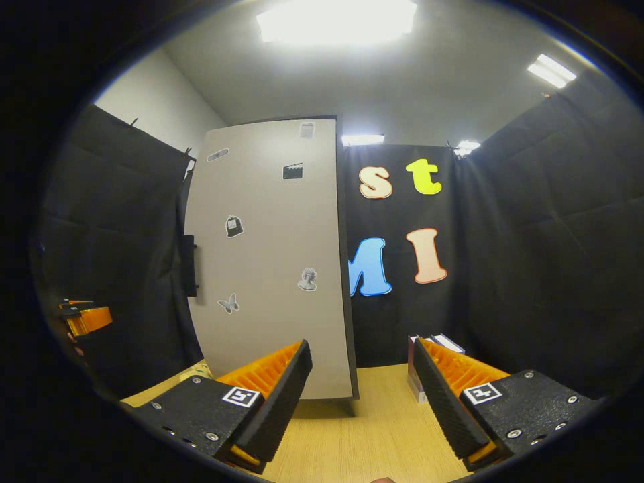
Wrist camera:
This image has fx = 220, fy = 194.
Input: Work out how far the spot at pixel [312, 239] is from the camera's viewpoint.
Output: around 41.5 cm
Input: What's the distance to the spot at pixel [196, 262] from the camera position?
Output: around 42.6 cm
Input: Give an estimate of the distance between the spot at pixel [196, 262] and the spot at pixel [250, 260].
Output: around 14.5 cm
Input: What's the distance to the spot at pixel [396, 117] from the camera position?
Output: around 205.5 cm
